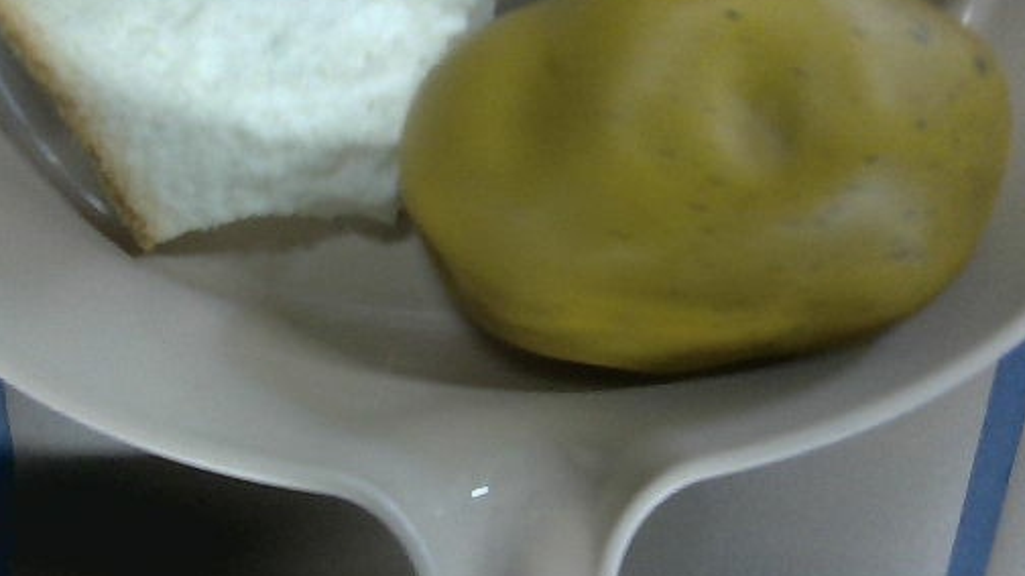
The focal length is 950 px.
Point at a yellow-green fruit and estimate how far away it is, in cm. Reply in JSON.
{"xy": [720, 155], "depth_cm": 14.8}
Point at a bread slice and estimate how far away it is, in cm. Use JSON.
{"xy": [232, 33], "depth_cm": 18.6}
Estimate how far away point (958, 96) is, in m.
0.149
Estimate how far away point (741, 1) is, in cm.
15.0
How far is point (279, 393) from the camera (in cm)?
17.7
